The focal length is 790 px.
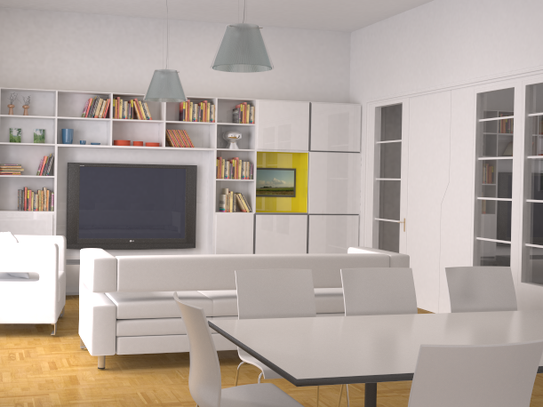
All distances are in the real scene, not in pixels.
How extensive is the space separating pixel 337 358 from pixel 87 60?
736cm

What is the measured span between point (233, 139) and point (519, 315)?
6036 mm

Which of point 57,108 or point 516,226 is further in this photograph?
point 57,108

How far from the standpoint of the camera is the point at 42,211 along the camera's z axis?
934 centimetres

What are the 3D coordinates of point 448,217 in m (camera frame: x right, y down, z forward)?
(1.90, 0.15, 8.75)

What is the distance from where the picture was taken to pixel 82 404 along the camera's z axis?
495 centimetres

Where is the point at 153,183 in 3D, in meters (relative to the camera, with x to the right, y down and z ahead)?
(-1.50, -0.25, 9.93)

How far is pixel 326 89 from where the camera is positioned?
10893 millimetres

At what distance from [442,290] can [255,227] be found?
2.56 meters

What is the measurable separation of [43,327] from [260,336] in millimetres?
4288

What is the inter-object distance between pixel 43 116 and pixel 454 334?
6642 millimetres

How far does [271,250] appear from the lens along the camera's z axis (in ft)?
33.8

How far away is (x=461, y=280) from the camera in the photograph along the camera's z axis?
5.05 meters

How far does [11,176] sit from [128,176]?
1459 mm

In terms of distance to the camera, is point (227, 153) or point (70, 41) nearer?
point (70, 41)

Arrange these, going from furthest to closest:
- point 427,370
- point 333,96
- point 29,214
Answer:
1. point 333,96
2. point 29,214
3. point 427,370

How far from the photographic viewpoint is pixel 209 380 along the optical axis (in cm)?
331

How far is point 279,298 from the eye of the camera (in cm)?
461

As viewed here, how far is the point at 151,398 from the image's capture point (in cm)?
516

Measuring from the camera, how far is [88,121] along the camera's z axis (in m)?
9.70

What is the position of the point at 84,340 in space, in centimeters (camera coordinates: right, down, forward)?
(-146, 108, 609)

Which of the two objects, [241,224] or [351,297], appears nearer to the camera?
[351,297]

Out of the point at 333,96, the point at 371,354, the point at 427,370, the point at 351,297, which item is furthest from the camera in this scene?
the point at 333,96
